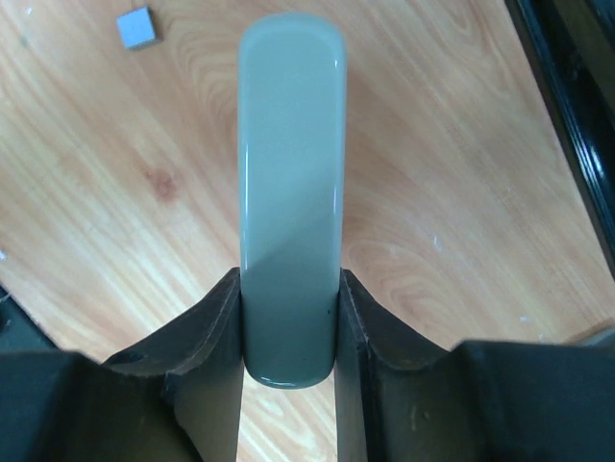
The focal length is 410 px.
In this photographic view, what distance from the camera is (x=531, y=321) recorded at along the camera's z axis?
0.188 meters

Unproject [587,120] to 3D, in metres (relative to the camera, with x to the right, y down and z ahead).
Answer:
(0.101, -0.040, 0.152)

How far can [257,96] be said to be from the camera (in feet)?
0.350

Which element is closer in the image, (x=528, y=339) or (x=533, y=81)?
(x=533, y=81)

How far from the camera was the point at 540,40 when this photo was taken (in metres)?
0.150

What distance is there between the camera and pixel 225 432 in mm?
99

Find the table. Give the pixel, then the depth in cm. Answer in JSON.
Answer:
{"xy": [144, 125], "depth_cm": 18.2}

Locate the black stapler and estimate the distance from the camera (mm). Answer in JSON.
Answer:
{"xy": [600, 144], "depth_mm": 153}

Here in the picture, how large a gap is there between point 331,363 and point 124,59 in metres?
0.153

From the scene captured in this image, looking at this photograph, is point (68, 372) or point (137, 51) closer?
point (68, 372)

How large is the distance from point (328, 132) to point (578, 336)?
157 millimetres

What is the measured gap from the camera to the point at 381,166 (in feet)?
0.576

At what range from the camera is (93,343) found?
0.221 meters

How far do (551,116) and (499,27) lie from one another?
3.9 cm

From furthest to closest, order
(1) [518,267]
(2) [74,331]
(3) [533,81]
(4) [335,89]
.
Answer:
(2) [74,331] > (1) [518,267] > (3) [533,81] > (4) [335,89]

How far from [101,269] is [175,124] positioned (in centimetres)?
8.6

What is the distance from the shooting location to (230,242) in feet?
0.636

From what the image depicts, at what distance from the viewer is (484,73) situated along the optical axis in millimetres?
161

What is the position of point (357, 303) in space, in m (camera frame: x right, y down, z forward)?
(0.013, 0.019, 0.107)
